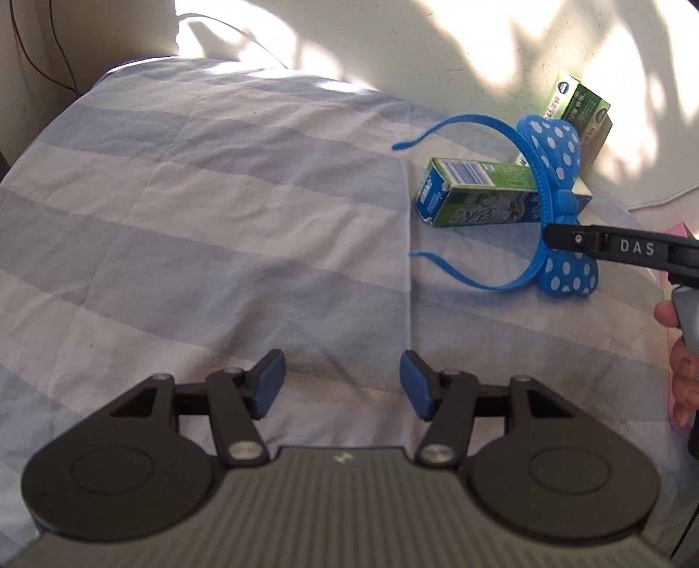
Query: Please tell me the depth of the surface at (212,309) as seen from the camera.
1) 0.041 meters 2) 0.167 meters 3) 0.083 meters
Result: 2
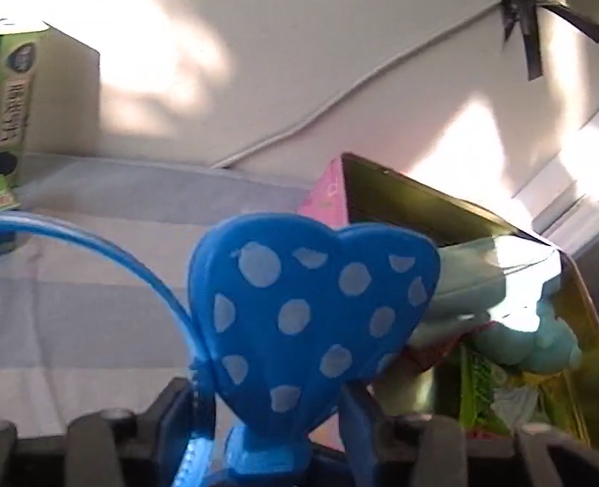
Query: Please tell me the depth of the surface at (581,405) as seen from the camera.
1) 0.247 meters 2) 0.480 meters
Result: 2
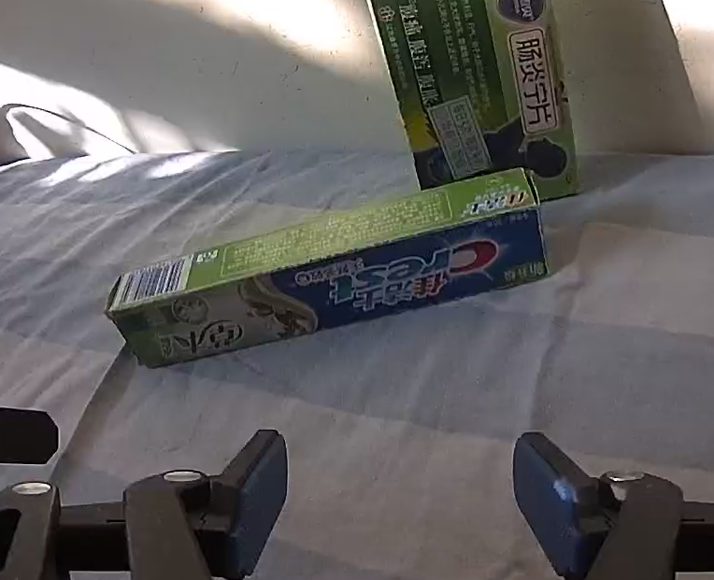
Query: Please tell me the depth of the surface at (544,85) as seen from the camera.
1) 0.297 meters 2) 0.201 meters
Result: 1
